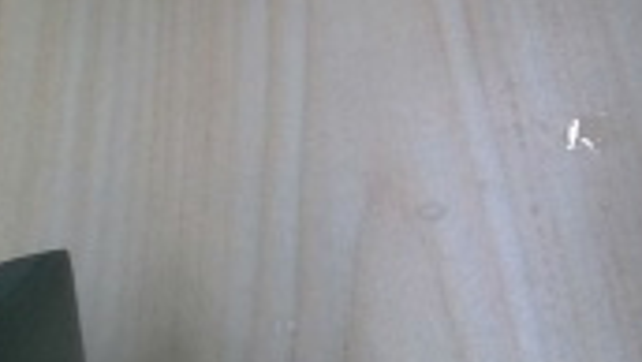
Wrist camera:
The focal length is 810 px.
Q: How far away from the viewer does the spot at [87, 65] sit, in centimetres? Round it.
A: 13 centimetres
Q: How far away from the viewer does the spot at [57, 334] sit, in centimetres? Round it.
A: 8 centimetres
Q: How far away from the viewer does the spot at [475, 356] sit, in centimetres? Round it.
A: 10 centimetres
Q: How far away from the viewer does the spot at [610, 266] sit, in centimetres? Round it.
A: 10 centimetres
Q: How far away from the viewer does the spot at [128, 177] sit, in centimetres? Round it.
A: 12 centimetres
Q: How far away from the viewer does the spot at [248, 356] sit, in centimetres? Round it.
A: 10 centimetres
